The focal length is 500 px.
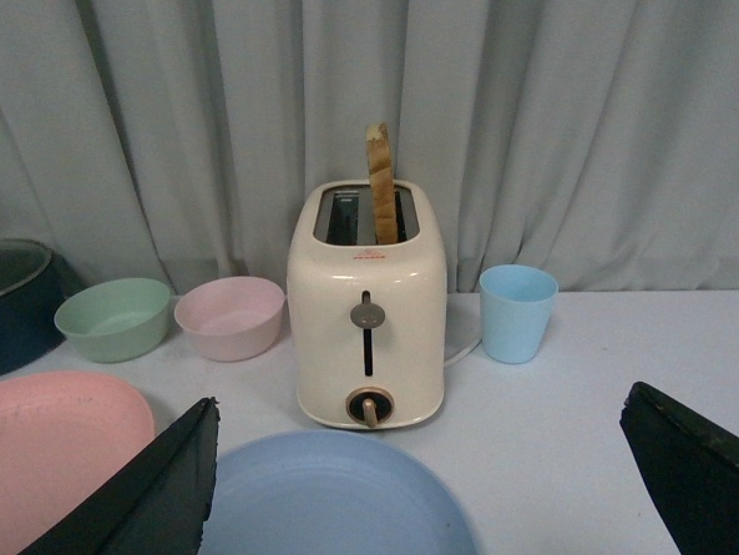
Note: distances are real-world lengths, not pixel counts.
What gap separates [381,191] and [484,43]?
0.190 meters

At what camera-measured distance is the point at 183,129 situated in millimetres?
484

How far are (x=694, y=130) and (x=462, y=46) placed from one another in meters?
0.255

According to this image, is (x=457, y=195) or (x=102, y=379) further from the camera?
(x=457, y=195)

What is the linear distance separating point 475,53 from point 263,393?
1.216 ft

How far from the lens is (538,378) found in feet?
1.589

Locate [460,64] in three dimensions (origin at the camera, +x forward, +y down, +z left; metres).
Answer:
(0.455, -0.194, -0.083)

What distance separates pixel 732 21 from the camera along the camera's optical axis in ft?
1.478

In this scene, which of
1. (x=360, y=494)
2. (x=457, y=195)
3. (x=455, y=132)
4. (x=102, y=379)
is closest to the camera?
(x=360, y=494)

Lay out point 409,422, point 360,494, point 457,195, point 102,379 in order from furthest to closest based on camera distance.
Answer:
point 457,195 > point 102,379 > point 409,422 > point 360,494

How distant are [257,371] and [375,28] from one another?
0.345 m

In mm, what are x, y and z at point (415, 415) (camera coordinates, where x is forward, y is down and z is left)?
(410, 115, -38)

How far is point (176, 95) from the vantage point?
1.528ft

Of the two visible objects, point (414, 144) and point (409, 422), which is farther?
point (414, 144)

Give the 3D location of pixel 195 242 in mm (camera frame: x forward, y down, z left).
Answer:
(571, -40, 202)

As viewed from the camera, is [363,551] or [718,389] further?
[718,389]

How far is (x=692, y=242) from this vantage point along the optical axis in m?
0.574

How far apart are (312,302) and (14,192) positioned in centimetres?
41.2

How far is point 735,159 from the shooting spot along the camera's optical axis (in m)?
0.519

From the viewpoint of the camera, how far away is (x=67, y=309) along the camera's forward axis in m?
0.527

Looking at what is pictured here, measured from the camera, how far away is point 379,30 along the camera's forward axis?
0.452 meters

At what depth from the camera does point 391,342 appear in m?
0.370

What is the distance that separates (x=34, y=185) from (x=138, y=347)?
20.8cm
